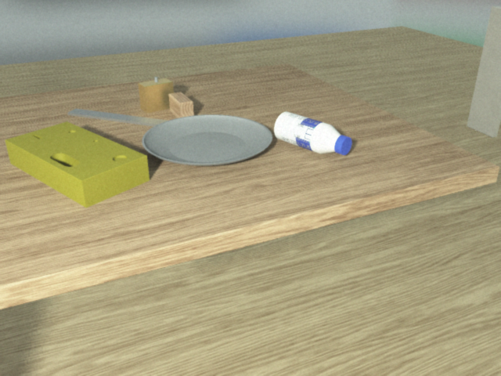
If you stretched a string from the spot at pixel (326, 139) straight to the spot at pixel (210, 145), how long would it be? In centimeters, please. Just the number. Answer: 20.0
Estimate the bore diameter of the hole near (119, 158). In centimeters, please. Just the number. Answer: 2.1
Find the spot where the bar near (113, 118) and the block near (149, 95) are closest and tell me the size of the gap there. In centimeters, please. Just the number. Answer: 3.5
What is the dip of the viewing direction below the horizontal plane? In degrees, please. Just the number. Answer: 28
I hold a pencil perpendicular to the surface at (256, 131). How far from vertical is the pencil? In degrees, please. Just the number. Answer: 23
